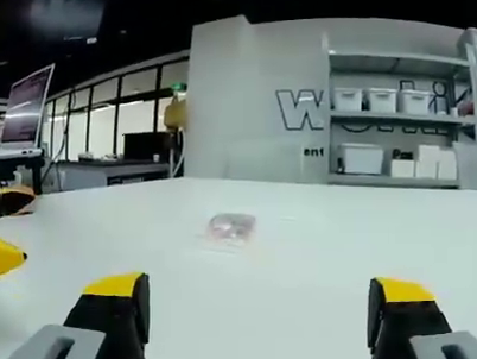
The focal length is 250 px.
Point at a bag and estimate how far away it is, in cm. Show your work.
Position in the image: (230, 225)
Endpoints: (207, 227), (254, 227)
Size in pixels = 254 - 207 = 47 px
Actual size ≈ 7.6 cm
Depth = focal length * actual size / size in pixels = 250 * 7.6 / 47 = 40.4 cm
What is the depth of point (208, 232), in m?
0.385
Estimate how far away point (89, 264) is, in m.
0.226
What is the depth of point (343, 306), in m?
0.178
